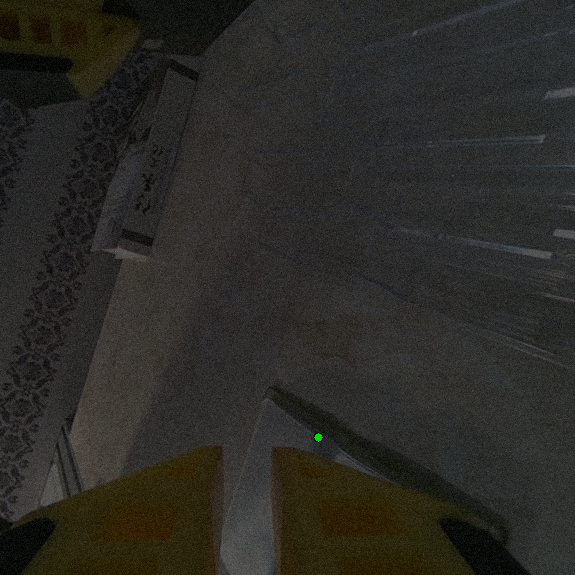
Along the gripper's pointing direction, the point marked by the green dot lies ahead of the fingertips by 0.11 m.
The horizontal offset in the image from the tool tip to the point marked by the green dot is 0.04 m right.
